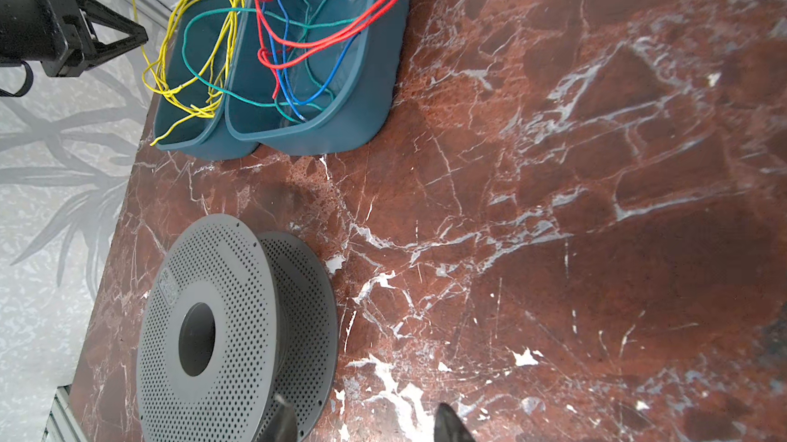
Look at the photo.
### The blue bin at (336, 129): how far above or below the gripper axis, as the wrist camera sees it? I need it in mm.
50 up

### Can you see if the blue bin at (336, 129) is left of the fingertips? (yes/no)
yes

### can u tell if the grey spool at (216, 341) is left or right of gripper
left

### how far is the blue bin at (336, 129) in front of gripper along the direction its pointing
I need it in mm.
189

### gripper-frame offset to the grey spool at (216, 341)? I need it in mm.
109 left, 88 down and 122 forward

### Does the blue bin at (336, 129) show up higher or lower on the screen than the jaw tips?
higher

